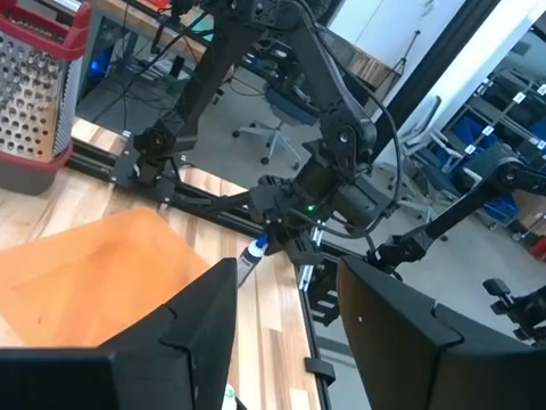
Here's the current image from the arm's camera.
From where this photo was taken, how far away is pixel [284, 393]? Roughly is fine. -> around 56 cm
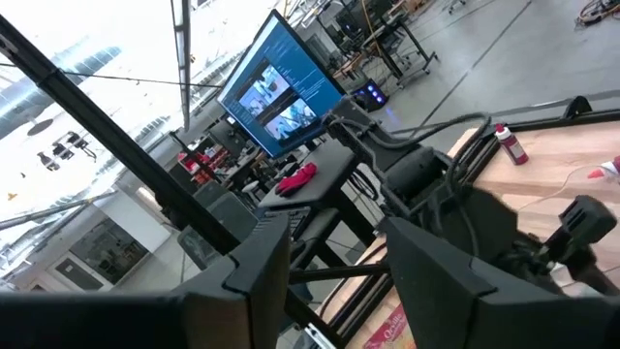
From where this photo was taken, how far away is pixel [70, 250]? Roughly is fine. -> around 427 cm
